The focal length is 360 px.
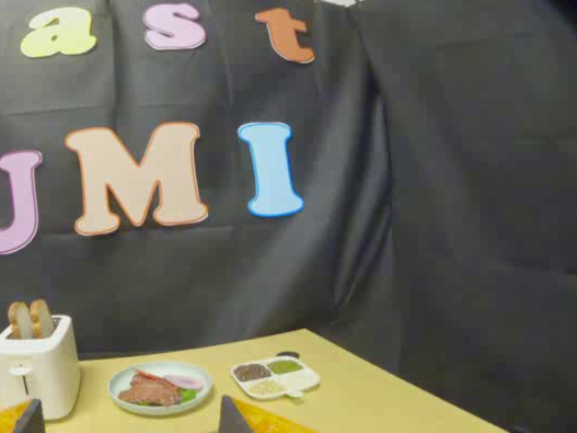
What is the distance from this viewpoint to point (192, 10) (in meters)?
0.981

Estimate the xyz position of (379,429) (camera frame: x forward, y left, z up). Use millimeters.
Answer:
(499, -198, -380)

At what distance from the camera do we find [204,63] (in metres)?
0.980

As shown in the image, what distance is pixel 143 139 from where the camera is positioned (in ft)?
2.895

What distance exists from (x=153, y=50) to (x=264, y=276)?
819mm

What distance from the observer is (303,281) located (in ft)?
3.381

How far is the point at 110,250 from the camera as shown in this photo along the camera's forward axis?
2.716 ft

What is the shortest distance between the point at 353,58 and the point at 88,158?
98.1cm

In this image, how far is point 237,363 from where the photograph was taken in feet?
2.460

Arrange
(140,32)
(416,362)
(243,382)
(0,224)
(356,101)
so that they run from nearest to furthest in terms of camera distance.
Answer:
(243,382), (0,224), (140,32), (416,362), (356,101)

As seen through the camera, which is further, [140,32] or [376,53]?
[376,53]

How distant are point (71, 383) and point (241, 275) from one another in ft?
1.879

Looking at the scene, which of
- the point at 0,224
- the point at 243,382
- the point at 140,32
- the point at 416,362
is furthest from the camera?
the point at 416,362

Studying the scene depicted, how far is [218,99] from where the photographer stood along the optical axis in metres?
0.988

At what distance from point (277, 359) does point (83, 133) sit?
31.63 inches

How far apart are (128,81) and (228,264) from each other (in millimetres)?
653

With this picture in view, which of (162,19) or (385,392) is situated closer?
(385,392)

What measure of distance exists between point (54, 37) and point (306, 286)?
112.7 centimetres

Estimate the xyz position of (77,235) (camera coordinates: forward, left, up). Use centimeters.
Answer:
(79.0, 52.8, -4.6)

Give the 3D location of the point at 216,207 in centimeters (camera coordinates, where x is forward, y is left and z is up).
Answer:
(96.2, 19.5, 2.7)

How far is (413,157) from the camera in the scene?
1.104m

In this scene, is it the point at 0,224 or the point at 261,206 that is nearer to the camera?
the point at 0,224

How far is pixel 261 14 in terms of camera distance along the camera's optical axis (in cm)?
109.5
